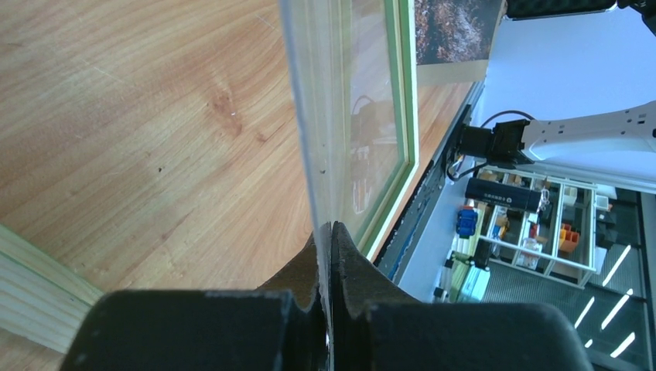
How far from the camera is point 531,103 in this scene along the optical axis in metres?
0.899

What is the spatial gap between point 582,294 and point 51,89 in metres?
4.504

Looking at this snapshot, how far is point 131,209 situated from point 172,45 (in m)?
0.071

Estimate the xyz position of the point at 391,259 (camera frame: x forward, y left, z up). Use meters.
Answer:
(0.497, -0.086, -0.105)

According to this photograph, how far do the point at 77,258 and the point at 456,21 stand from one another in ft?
1.504

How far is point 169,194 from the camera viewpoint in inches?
6.03

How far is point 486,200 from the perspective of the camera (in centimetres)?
101.2

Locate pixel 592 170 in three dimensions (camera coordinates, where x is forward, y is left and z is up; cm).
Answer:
(84.6, -66.3, 4.8)

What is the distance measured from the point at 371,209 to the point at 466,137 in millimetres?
432

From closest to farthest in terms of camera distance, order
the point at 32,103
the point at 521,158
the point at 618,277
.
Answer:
1. the point at 32,103
2. the point at 521,158
3. the point at 618,277

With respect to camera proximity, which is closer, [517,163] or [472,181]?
[517,163]

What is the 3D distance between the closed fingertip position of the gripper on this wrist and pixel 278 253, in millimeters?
103

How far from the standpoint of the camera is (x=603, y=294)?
3.461 metres

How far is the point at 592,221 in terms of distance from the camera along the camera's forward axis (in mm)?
3661

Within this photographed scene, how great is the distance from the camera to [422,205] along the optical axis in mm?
591

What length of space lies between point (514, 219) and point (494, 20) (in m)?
3.830

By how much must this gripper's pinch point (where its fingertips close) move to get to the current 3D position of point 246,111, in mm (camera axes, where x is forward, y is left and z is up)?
(33, 46, 60)

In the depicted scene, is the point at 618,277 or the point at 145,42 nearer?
the point at 145,42

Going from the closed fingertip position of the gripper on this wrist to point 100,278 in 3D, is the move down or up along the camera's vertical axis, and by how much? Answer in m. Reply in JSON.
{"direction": "down", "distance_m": 0.019}

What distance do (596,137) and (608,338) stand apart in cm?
397.3

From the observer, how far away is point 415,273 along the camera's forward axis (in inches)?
25.83

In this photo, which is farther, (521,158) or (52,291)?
(521,158)

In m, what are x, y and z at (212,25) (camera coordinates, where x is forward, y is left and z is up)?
(0.152, 0.056, 0.075)

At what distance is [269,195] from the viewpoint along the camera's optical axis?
0.712 feet

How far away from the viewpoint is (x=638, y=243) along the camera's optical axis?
3580 mm

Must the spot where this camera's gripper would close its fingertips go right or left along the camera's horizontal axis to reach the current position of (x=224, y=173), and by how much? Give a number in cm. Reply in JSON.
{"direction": "left", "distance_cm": 5.7}

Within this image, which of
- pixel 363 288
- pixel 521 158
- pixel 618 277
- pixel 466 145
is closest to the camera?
pixel 363 288
